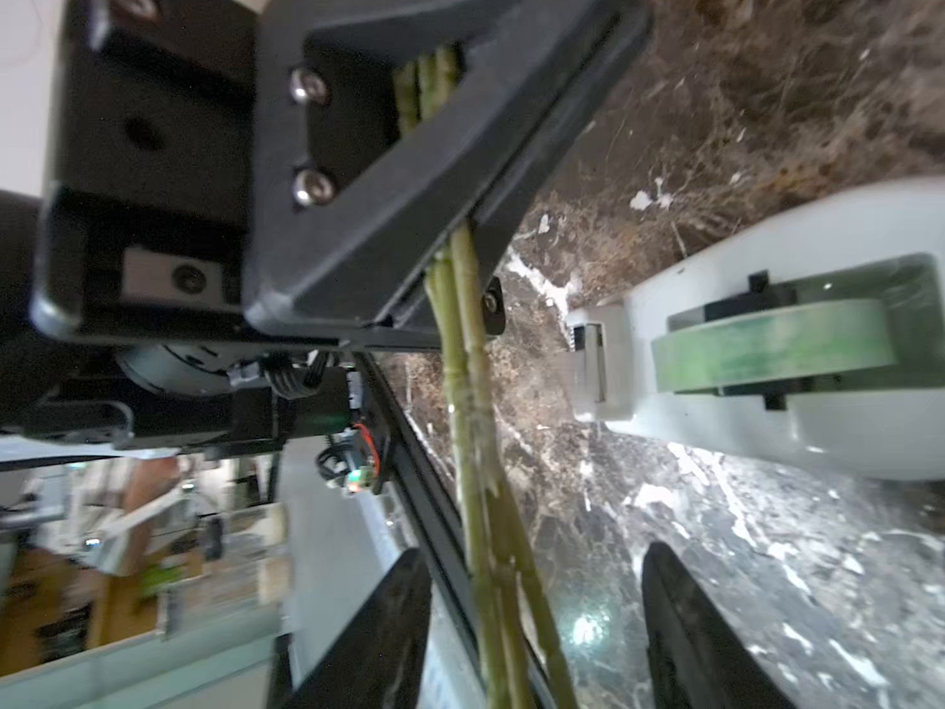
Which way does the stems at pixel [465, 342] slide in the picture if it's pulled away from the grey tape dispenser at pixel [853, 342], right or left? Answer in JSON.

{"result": "left"}

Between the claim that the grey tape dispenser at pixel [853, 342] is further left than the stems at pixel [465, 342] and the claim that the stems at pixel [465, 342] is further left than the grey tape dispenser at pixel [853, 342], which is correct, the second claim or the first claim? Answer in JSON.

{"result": "the second claim"}

